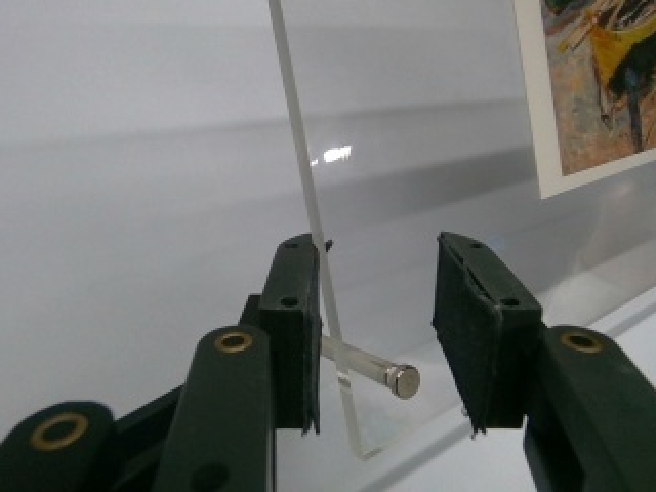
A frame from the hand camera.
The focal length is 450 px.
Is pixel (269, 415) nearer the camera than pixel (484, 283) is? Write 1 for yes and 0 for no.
1
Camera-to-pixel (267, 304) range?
The estimated depth of pixel (267, 304) from the camera is 77 mm.
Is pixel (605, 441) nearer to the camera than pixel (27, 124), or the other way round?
Between pixel (27, 124) and pixel (605, 441), the lens is nearest to pixel (605, 441).
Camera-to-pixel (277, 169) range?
The distance from the camera to pixel (277, 169) is 212 mm.
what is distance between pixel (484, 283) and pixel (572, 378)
The Euclidean distance from pixel (484, 283) to pixel (572, 378) measures 24 mm.
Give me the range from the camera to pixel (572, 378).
From the viewpoint of this photo, pixel (572, 378) is 62 mm away.
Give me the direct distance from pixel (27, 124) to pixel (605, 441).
Measured point to point, pixel (27, 124) and pixel (605, 441) are 220 mm apart.
